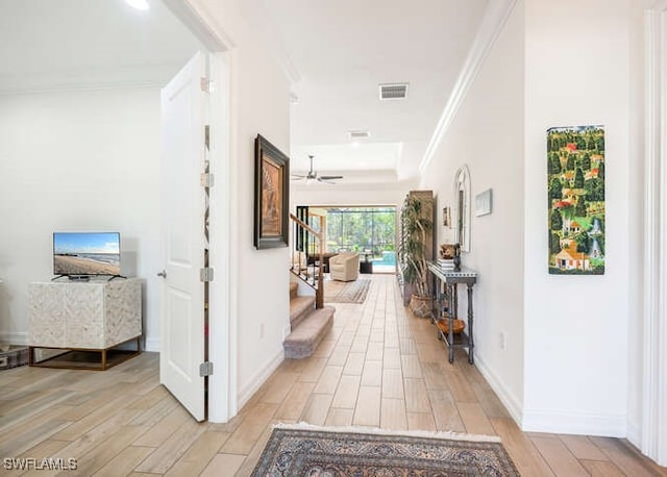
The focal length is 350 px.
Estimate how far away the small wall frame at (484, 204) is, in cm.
295.7
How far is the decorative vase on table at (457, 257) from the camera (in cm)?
354.5
